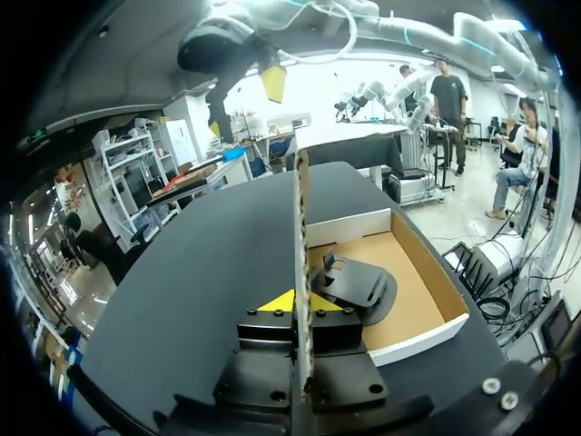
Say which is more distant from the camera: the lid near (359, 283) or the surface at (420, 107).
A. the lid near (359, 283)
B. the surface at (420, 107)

B. the surface at (420, 107)

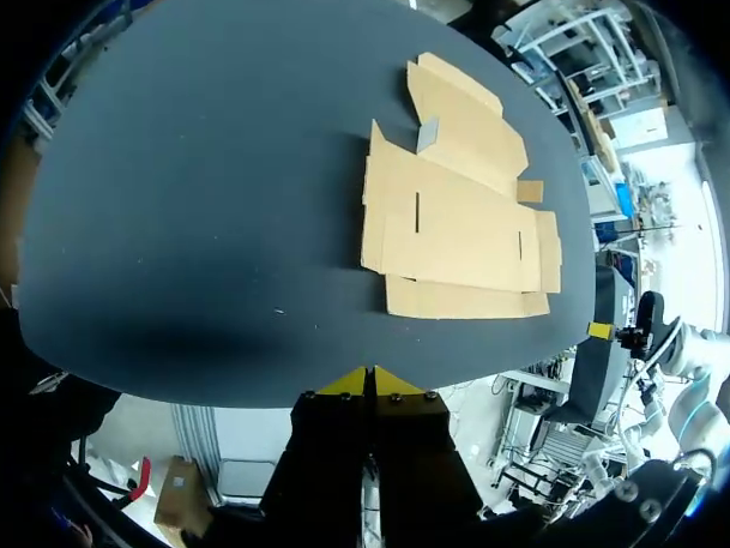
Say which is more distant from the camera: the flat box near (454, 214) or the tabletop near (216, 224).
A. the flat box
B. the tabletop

A. the flat box

